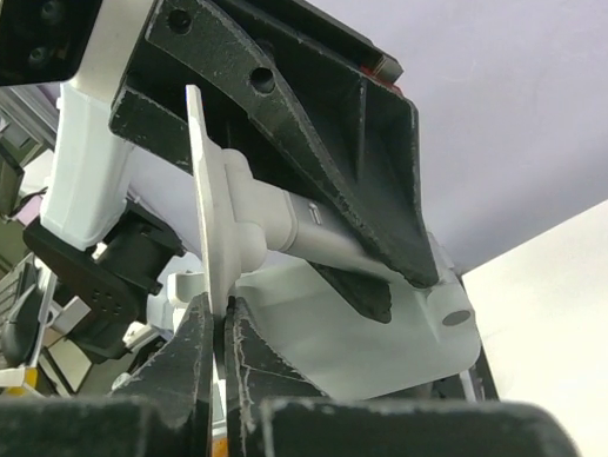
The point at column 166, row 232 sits 46.8 cm from the camera.
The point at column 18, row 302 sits 58.1 cm from the camera.
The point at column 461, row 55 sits 62.2 cm from the camera.
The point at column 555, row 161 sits 67.8 cm from the camera.
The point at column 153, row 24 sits 16.0 cm from the camera.
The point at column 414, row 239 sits 16.6 cm from the camera.
